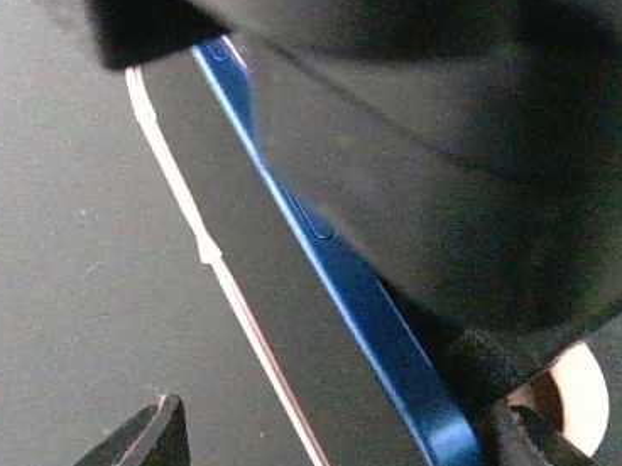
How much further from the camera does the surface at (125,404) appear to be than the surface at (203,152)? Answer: 1.9 in
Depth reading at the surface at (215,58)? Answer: 4.6 in
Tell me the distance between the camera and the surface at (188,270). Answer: 8.0 in
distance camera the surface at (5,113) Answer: 11.3 in
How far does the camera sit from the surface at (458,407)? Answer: 3.5 in
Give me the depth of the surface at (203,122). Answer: 5.4 in
